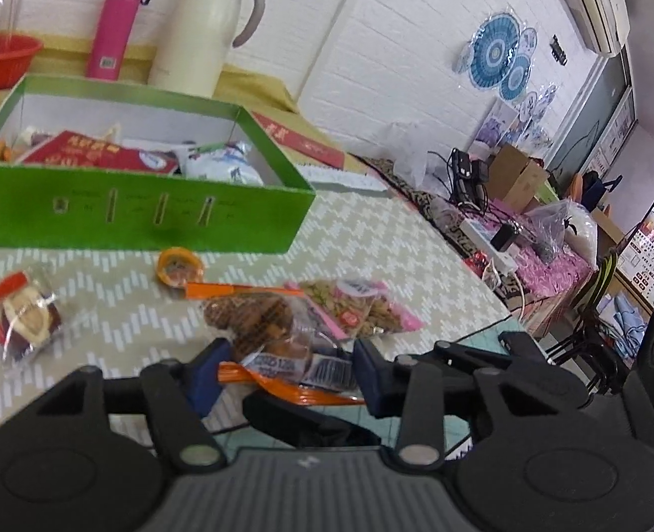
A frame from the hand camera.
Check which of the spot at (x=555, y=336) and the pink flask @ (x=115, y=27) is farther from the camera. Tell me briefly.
That's the spot at (x=555, y=336).
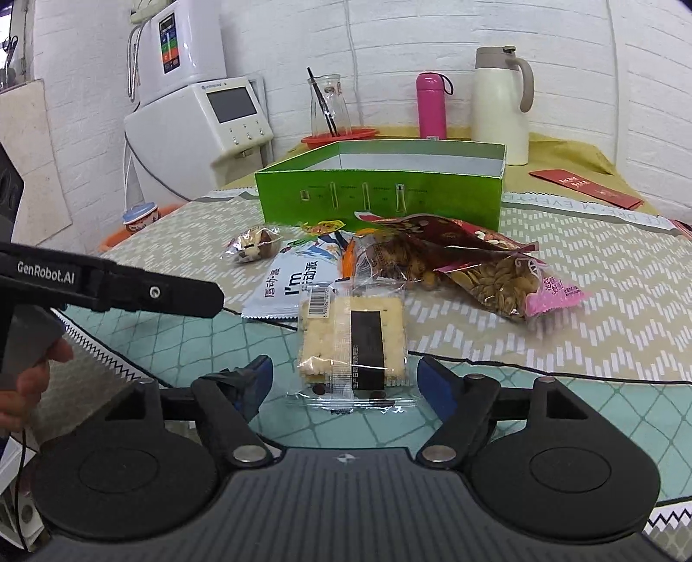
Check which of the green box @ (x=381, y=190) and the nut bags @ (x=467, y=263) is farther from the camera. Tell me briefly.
That's the green box.
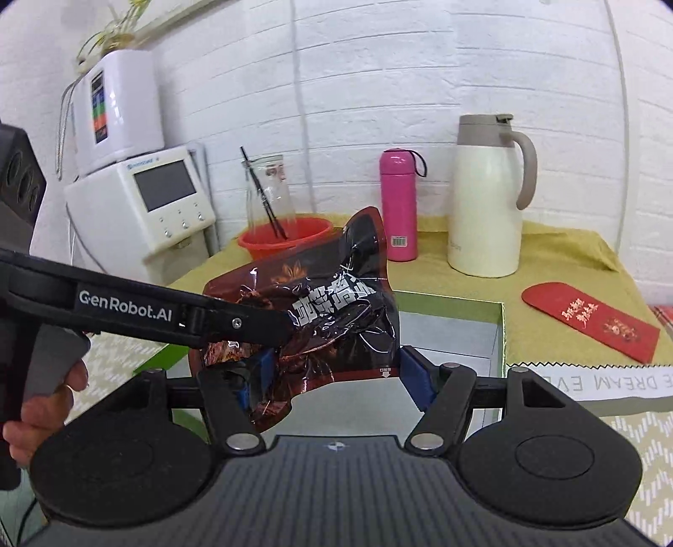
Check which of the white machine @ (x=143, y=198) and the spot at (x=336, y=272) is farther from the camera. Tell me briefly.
That's the white machine @ (x=143, y=198).
